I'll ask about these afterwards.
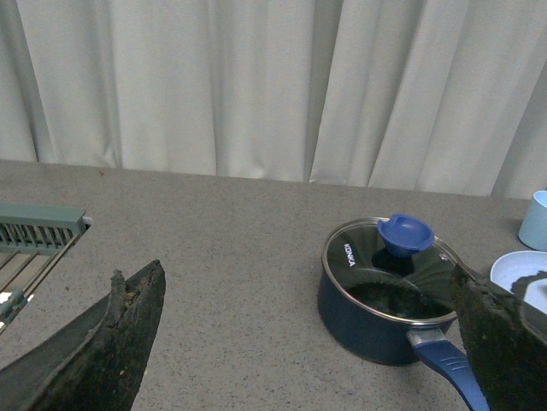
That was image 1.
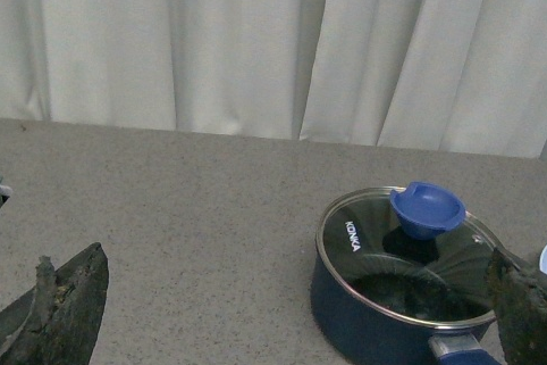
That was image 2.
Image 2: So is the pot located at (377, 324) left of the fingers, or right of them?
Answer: right
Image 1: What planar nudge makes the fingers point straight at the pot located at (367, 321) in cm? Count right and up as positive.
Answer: [+8.8, -20.7]
